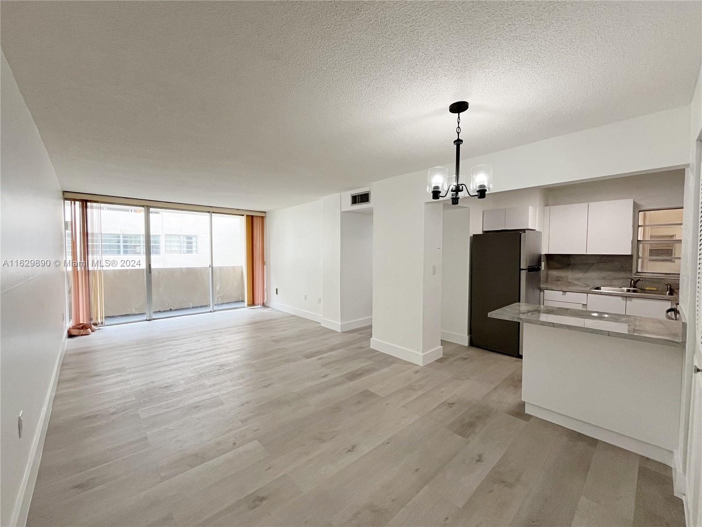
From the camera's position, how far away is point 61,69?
163 centimetres

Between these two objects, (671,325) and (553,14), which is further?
(671,325)

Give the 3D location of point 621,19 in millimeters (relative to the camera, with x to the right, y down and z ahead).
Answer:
(1203, -1082, 1277)

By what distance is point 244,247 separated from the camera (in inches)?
299

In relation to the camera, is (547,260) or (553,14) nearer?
(553,14)

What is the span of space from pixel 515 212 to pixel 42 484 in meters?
5.88

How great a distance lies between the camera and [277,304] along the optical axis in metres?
7.36

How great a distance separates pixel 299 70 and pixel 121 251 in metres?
6.12

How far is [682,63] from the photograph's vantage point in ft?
5.12

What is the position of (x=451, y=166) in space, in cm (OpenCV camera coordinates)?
(118, -114, 339)

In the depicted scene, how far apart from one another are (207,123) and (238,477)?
102 inches

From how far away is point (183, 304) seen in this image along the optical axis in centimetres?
682

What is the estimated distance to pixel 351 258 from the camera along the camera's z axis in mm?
5480

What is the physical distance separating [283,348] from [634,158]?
4.42 meters

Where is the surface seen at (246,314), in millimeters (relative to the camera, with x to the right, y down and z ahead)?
(-2463, 1203, 6762)

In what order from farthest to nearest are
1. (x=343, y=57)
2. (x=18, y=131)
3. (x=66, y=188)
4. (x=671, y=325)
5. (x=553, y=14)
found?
1. (x=66, y=188)
2. (x=671, y=325)
3. (x=18, y=131)
4. (x=343, y=57)
5. (x=553, y=14)

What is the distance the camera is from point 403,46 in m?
1.44

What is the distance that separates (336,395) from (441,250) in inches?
90.5

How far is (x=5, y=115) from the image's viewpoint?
1.56 metres

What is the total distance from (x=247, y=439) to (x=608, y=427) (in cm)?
279

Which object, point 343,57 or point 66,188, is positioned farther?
point 66,188

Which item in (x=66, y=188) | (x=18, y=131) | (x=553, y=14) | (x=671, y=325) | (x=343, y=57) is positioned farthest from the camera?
(x=66, y=188)

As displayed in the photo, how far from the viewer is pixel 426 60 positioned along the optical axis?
155 cm
